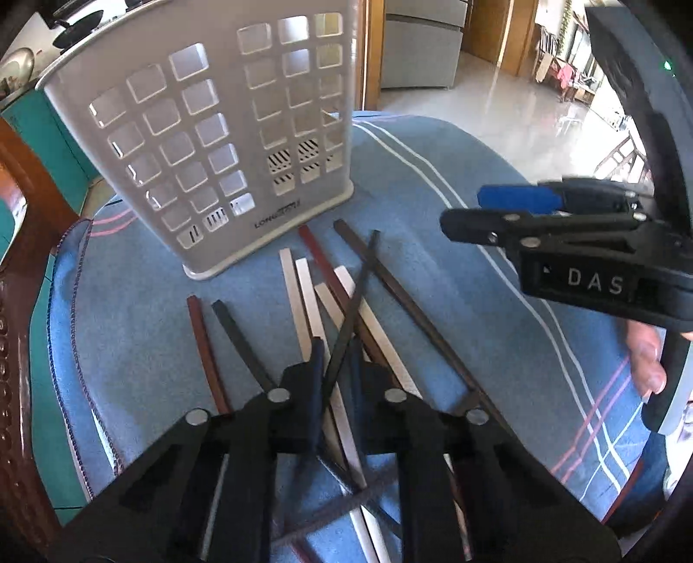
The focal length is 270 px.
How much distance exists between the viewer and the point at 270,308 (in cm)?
13.1

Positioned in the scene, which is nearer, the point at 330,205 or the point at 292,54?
the point at 292,54

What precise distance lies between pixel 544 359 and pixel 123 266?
27.2 cm

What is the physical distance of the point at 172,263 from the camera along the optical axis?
14.6 cm

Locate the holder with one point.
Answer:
[208, 143]

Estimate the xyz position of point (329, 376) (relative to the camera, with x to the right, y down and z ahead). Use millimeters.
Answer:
(-3, 43, 111)

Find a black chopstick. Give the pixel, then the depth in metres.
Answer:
(354, 314), 0.125 metres

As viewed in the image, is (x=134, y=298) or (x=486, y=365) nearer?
(x=486, y=365)

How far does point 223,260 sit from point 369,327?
8.7 centimetres

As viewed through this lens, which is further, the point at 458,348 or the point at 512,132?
the point at 512,132

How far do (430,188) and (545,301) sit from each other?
0.341 ft

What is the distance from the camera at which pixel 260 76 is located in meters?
0.076

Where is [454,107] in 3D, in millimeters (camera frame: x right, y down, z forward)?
(689, -996, 1195)

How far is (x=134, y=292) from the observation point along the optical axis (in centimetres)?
13.7

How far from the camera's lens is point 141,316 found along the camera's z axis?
0.129m

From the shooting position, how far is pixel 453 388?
10.6 centimetres

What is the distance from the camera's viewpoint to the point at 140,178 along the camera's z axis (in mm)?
78

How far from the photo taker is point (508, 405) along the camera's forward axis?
3.81 inches

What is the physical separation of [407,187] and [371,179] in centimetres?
2.5
